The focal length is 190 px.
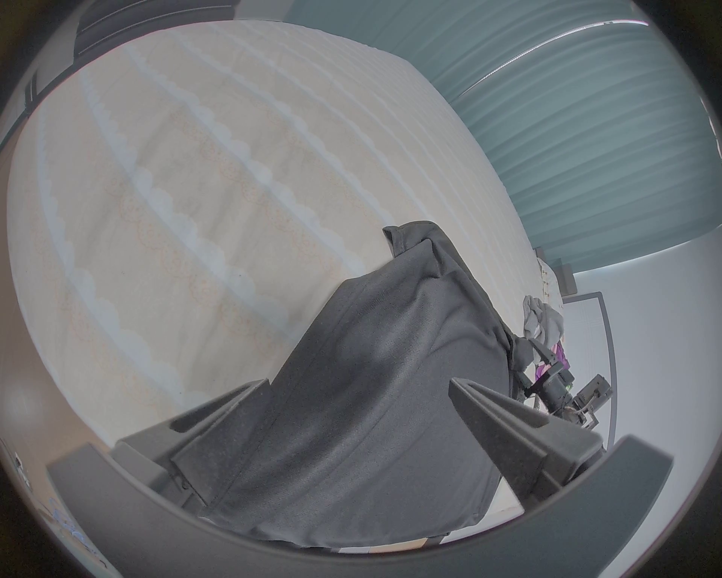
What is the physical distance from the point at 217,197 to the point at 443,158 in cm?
44.9

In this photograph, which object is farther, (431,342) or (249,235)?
(431,342)

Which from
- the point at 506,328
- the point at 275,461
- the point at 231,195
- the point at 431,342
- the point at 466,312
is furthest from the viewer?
the point at 506,328

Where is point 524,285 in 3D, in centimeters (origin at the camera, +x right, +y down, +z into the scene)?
(59.9, -1.2, 59.3)

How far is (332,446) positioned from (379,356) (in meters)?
0.082

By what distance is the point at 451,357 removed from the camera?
226mm

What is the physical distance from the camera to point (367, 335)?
0.523 ft

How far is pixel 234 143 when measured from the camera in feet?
0.412

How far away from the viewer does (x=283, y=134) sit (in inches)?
6.10

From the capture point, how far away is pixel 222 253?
114mm

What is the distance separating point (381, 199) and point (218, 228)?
17.0 cm

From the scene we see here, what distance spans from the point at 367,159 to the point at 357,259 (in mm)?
140

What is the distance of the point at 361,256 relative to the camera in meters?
0.181

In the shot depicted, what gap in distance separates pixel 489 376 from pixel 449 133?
0.677 m

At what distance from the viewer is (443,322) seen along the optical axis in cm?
22.7

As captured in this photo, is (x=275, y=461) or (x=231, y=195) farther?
(x=231, y=195)

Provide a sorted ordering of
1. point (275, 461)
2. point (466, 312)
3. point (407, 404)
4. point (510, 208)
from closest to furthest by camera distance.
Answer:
point (275, 461)
point (407, 404)
point (466, 312)
point (510, 208)

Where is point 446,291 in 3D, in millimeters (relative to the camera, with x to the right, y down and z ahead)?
(108, 2, 236)

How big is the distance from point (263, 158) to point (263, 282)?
0.111m

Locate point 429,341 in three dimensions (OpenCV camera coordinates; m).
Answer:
(0.074, 0.056, 0.202)

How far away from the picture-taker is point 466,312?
0.263m

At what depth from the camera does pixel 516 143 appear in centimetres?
89.5
